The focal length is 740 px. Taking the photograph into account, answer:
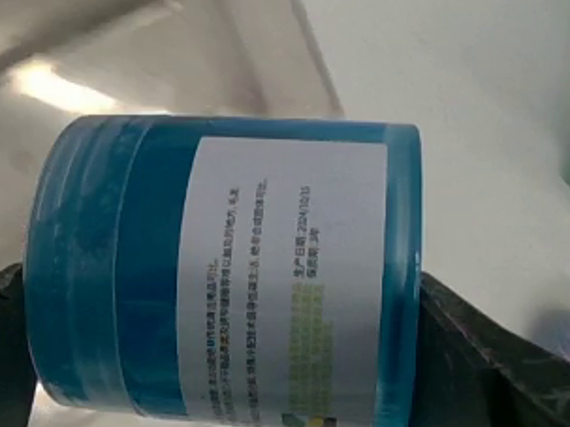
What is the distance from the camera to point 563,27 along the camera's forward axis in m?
0.442

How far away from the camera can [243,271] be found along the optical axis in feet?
0.394

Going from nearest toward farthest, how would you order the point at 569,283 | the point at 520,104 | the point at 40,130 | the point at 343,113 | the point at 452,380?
the point at 452,380 → the point at 40,130 → the point at 343,113 → the point at 520,104 → the point at 569,283

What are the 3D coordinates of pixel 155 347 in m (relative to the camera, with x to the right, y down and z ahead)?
(-0.022, 0.022, 0.123)

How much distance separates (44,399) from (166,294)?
22.8 centimetres

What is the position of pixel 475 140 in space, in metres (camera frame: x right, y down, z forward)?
(0.107, -0.041, 0.422)

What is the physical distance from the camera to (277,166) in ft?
0.421

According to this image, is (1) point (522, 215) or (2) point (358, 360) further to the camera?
(1) point (522, 215)

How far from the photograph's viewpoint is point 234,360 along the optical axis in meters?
0.122

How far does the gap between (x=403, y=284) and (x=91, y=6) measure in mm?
232

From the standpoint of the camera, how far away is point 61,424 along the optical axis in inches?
12.84

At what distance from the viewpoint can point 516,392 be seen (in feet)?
0.280

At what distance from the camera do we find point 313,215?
0.123 meters

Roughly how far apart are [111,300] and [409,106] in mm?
298

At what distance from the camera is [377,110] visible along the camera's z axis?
15.21 inches

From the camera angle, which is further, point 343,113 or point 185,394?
point 343,113

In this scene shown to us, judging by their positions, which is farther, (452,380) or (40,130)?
(40,130)

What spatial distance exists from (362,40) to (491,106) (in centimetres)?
9.6

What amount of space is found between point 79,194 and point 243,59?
0.228 meters

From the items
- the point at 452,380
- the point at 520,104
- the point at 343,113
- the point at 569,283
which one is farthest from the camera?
the point at 569,283

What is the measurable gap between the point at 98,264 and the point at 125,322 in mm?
11

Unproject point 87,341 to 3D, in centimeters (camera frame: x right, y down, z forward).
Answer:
(-3.4, 2.2, 12.5)

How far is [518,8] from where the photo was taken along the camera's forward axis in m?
0.424
